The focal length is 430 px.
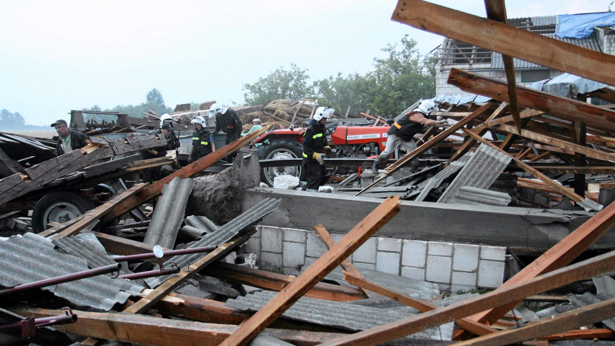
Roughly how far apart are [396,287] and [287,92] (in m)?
40.2

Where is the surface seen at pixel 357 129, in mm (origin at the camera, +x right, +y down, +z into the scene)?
(1389, -1206, 11897)

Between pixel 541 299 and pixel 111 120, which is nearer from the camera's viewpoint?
pixel 541 299

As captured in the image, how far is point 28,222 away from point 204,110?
18.7m

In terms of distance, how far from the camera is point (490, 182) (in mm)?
5082

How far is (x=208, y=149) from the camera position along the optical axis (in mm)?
9311

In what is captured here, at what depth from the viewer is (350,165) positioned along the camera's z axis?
8.68 meters

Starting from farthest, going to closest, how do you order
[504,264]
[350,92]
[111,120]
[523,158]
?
1. [350,92]
2. [111,120]
3. [523,158]
4. [504,264]

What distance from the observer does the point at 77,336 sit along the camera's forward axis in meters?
2.74

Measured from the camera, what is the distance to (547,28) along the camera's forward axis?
2479 centimetres

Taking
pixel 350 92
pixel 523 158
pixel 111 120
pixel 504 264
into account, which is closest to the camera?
pixel 504 264

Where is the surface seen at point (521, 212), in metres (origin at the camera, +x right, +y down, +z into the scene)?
(2.19, 0.40, 4.41)

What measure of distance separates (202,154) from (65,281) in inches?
270

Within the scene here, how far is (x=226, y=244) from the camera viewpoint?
151 inches

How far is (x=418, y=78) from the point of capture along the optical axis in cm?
3203

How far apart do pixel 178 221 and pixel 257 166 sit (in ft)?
4.14

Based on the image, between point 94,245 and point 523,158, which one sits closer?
point 94,245

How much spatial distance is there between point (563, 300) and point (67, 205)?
20.7 feet

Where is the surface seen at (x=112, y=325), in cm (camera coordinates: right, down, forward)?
(-117, 92, 255)

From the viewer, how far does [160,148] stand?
8.98 meters

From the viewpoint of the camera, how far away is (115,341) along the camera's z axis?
2610mm

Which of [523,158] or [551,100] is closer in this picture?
[551,100]

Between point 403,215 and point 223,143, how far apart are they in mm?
7776
